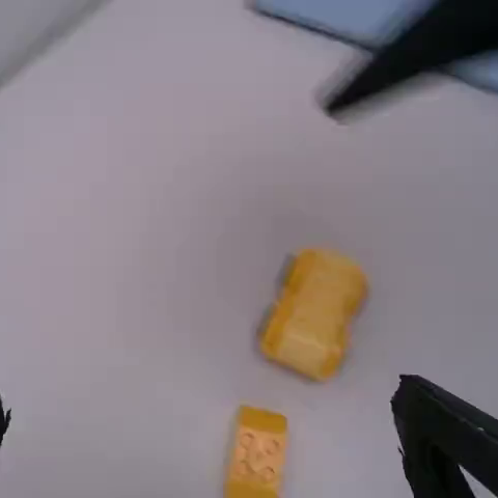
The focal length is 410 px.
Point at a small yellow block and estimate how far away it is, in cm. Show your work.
Pixel: (259, 440)
Endpoints: (232, 451), (283, 460)
Apparent size = √((283 - 232)² + (460 - 451)²) = 52 px
Physical size ≈ 3.3 cm
Distance = focal length · physical size / apparent size = 410 · 3.3 / 52 = 26.0 cm
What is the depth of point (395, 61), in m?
0.096
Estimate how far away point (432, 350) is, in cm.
30.6
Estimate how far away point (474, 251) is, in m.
0.347
